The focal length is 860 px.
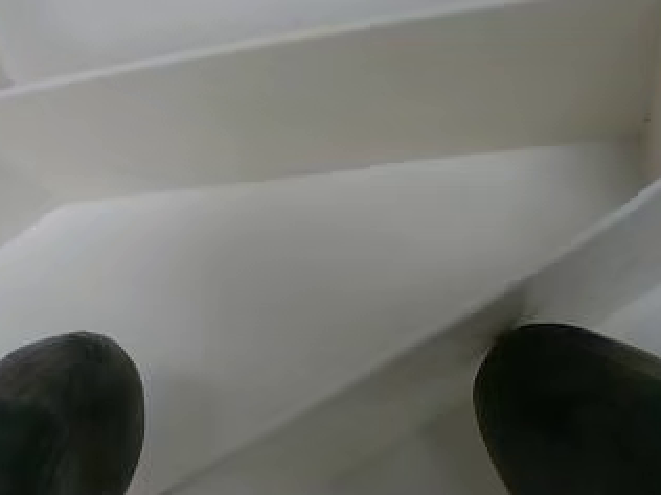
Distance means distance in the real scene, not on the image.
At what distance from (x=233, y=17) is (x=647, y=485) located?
0.097m

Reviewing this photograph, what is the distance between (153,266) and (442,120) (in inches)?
2.09

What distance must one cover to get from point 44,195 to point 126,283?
28 millimetres

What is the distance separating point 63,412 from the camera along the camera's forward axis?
0.070 m

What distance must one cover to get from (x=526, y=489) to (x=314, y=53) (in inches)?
3.04

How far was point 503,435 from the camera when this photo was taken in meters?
0.091

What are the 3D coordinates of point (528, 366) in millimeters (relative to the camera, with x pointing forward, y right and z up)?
(87, 20, -12)

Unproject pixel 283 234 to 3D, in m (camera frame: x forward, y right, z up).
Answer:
(0.133, -0.008, 0.002)

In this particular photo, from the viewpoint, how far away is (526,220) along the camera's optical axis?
0.380 feet

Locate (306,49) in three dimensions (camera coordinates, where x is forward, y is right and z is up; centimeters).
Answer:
(14.6, -0.4, 3.3)

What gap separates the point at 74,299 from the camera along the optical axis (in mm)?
138

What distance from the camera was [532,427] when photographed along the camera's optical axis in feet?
0.281

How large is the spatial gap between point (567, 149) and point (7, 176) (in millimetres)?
95

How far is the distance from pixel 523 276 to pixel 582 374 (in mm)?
16

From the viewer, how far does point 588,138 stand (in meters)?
0.121

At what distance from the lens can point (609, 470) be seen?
0.239 ft

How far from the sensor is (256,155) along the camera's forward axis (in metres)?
0.138

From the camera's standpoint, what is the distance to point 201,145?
5.55 inches
